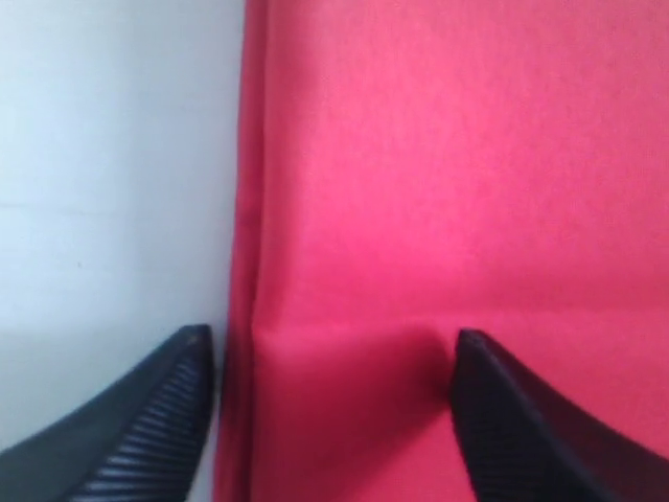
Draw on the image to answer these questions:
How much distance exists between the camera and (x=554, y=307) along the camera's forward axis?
0.128 meters

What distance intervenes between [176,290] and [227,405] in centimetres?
2.8

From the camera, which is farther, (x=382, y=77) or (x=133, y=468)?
(x=382, y=77)

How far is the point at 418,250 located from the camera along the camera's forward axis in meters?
0.118

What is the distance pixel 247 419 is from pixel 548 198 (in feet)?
0.289

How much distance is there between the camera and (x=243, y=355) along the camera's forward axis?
115mm

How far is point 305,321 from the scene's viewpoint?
4.44 inches

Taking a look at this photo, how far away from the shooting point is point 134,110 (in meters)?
0.114

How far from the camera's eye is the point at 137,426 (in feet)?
0.283

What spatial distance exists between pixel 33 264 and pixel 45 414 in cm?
3.3

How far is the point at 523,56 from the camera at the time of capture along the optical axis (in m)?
0.123

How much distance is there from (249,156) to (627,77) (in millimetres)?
99

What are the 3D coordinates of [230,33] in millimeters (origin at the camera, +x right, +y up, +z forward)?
(-23, 44, 117)

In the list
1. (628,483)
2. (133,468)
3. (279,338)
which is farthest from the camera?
(279,338)

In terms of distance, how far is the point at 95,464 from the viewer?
71 millimetres

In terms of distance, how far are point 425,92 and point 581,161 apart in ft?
0.146

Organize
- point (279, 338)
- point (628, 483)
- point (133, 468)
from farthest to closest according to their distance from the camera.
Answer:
point (279, 338) > point (133, 468) > point (628, 483)

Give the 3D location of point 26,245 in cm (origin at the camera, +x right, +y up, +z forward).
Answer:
(-6.6, -0.4, 11.2)

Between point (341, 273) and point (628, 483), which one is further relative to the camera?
point (341, 273)

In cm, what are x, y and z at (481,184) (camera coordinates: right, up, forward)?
(3.5, 1.0, 12.2)

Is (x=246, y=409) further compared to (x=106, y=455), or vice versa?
(x=246, y=409)

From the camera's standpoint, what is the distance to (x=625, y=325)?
0.437ft

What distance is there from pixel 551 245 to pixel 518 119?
0.104ft
